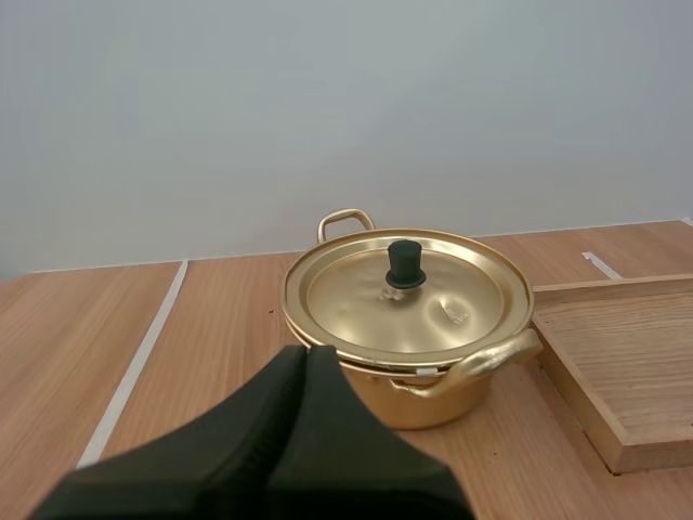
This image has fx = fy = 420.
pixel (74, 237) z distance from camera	466 mm
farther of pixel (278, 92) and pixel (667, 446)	pixel (278, 92)
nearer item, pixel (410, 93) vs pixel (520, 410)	pixel (520, 410)
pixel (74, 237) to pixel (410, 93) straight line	398 mm
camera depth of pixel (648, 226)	514 mm
